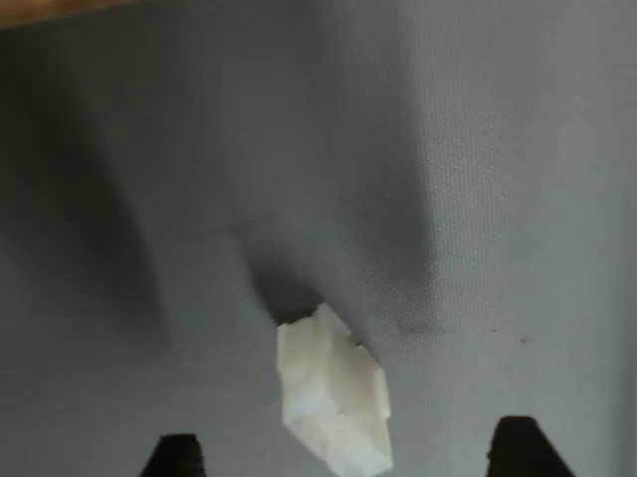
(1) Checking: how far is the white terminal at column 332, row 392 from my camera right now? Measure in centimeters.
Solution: 11.3 cm.
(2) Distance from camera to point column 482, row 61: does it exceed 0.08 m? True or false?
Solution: True.
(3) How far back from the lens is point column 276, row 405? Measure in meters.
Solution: 0.138 m.
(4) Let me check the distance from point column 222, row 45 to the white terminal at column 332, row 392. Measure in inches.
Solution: 2.5 in.
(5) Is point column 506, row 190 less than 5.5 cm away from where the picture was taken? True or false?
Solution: False.
